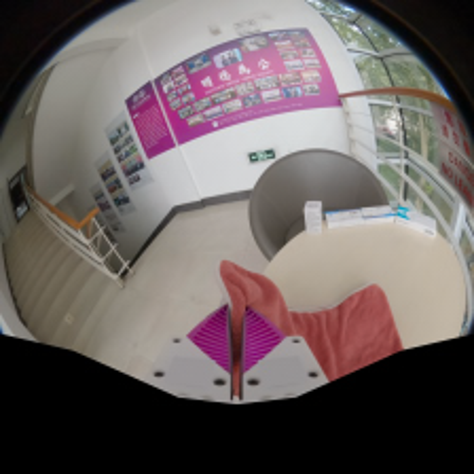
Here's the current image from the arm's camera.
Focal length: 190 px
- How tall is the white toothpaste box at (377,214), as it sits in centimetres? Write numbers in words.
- two centimetres
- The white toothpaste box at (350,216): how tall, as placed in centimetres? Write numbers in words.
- two centimetres
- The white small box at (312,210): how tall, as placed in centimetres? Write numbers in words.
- seven centimetres
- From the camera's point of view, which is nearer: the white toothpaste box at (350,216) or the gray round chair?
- the white toothpaste box
